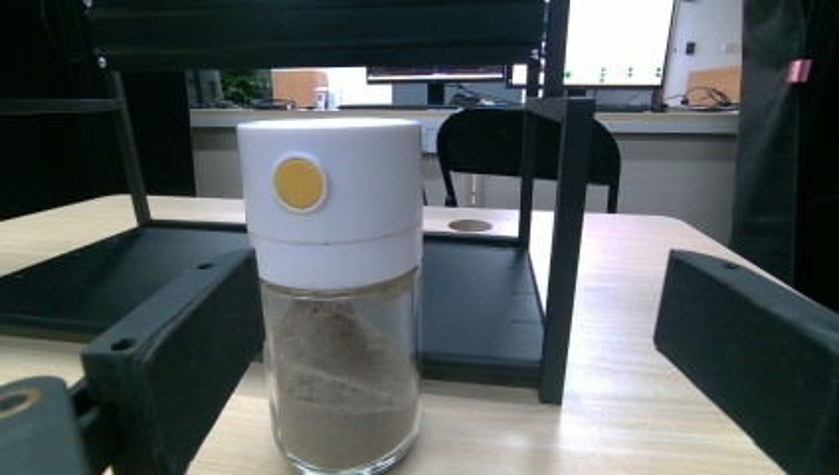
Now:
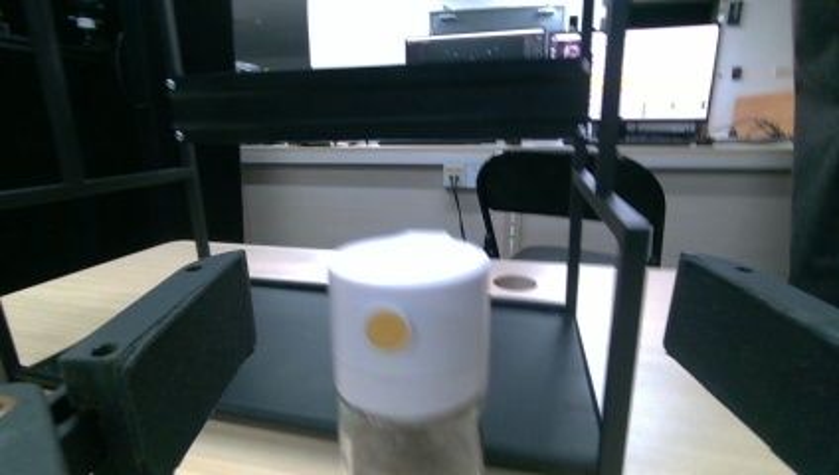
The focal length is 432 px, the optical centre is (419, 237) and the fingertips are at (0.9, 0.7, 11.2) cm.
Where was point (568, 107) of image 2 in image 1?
[522, 29]
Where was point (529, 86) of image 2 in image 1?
[482, 5]
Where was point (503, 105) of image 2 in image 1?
[454, 27]
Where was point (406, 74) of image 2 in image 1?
out of view
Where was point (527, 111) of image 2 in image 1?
[479, 33]
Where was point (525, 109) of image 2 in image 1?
[477, 31]
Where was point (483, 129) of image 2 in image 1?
[433, 52]
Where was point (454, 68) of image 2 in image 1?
out of view
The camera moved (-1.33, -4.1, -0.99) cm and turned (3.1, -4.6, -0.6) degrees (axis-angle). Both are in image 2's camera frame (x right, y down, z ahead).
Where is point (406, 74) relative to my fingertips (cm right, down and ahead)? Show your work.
In image 1: out of view, so can't triangulate
Estimated depth ~ 34.2 cm
Right of the camera = (x - centre x) * depth / focal length = (406 - 419) * 34.2 / 432 = -1.0 cm
Down from the camera = (y - centre y) * depth / focal length = (74 - 237) * 34.2 / 432 = -12.9 cm
Offset = (right, down, depth) - fingertips = (-1.0, -12.9, 34.2) - (0.9, 0.7, 11.2) = (-1.9, -13.6, 23.0) cm
If I closed now, would that point be between the fingertips? no
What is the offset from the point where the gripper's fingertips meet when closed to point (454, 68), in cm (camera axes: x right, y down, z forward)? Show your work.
In image 1: out of view, so can't triangulate
Estimated depth ~ 33.2 cm
Right of the camera = (x - centre x) * depth / focal length = (454 - 419) * 33.2 / 432 = 2.7 cm
Down from the camera = (y - centre y) * depth / focal length = (68 - 237) * 33.2 / 432 = -13.0 cm
Offset = (right, down, depth) - fingertips = (2.7, -13.0, 33.2) - (0.9, 0.7, 11.2) = (1.8, -13.7, 22.0) cm
If I closed now, would that point be between the fingertips? no
